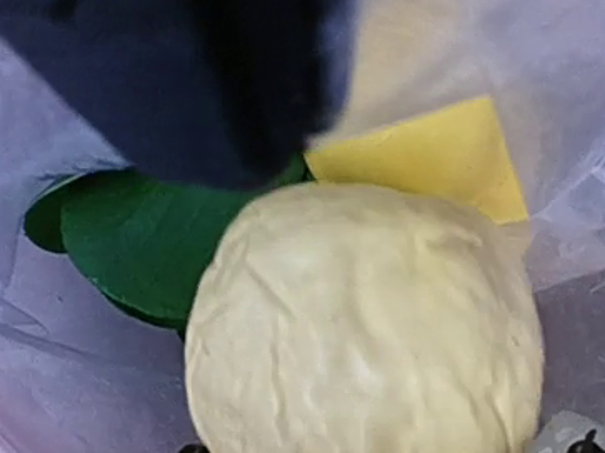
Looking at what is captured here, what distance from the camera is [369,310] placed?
85 millimetres

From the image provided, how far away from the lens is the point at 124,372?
26.3 cm

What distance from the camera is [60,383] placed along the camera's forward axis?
0.851ft

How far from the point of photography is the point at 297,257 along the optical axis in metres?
0.09

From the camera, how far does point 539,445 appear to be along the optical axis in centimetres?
28.2

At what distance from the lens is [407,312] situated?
0.09 metres

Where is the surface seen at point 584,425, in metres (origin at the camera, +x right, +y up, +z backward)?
(0.148, -0.112, -0.267)

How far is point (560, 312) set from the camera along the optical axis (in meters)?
0.29

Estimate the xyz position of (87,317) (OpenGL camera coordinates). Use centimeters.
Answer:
(-10.5, -4.5, -26.1)

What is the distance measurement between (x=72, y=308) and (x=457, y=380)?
0.734 ft

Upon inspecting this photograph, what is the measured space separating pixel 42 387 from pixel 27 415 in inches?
0.71

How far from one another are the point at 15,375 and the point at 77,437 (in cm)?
4.3

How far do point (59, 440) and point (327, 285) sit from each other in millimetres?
236

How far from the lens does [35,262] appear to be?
257 millimetres

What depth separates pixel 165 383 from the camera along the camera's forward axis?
264 mm

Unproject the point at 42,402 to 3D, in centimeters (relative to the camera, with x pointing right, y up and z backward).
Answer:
(-13.2, -8.9, -25.8)
